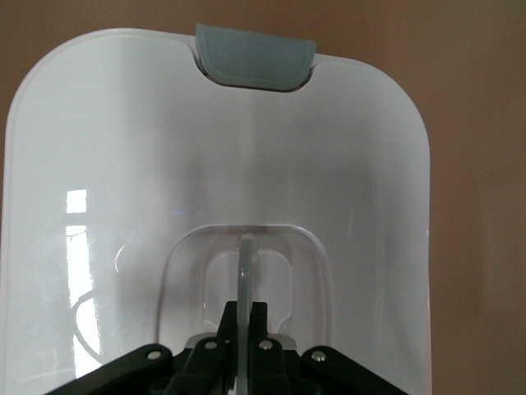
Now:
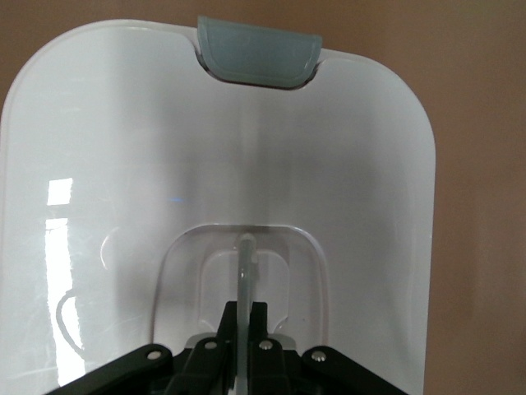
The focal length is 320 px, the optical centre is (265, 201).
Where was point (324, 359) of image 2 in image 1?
on the gripper
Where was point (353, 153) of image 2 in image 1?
[360, 153]
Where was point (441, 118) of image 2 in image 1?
[443, 120]
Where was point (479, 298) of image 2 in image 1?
[489, 294]
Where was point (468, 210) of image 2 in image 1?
[473, 208]
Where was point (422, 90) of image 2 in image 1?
[423, 93]
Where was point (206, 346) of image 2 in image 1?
on the gripper
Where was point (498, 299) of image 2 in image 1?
[508, 296]
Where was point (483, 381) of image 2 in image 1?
[497, 378]
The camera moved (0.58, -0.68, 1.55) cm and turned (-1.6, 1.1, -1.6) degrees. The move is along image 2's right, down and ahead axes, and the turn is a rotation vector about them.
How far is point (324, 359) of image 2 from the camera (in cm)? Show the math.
Match in image 1: it moves with the camera, so can't triangulate
Estimated depth ≈ 10.7 cm
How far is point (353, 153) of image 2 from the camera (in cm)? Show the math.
Match in image 1: (360, 153)
Lens distortion: small
Without the rotation = (360, 153) rotated by (1.6, -1.1, 1.6) degrees = (355, 147)
Disparity in y = 147 - 153 = -6 px, too small to triangulate
Estimated depth ≈ 20.8 cm
